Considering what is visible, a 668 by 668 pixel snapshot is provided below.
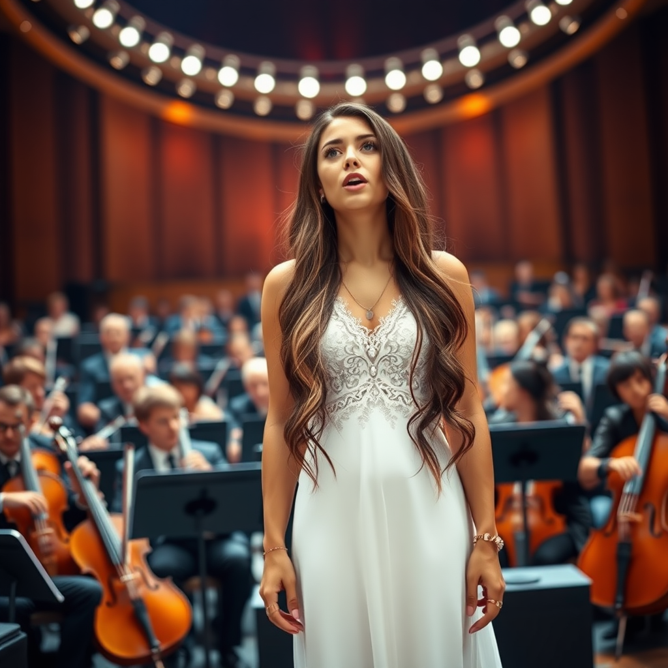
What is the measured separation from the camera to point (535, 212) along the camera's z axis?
484 inches

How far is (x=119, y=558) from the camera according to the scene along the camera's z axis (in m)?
3.06

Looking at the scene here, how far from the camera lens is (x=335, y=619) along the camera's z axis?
59.9 inches

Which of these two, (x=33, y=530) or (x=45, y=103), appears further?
(x=45, y=103)

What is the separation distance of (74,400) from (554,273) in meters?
8.45

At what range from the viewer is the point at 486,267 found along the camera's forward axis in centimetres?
1280

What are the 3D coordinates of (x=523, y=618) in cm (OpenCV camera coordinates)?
(61, 92, 267)

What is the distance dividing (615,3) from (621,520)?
7.38 m

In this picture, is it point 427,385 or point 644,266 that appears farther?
point 644,266

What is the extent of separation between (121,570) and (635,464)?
6.31ft

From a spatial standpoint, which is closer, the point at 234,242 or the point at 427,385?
the point at 427,385

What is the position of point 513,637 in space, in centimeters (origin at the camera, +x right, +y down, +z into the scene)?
(58, 98, 267)

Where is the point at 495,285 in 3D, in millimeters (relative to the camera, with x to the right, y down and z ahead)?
(2478, -746, 12664)

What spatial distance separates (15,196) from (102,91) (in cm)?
183

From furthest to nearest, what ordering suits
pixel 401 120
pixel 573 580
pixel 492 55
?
1. pixel 401 120
2. pixel 492 55
3. pixel 573 580

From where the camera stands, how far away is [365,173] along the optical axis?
5.31 ft

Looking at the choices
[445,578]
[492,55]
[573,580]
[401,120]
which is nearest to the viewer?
[445,578]

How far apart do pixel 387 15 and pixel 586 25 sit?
3097mm

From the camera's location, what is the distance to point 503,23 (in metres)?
10.1

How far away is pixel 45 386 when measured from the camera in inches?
217

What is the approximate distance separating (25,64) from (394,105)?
5.04 meters

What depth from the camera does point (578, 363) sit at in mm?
5566

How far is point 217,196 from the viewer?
44.1 ft
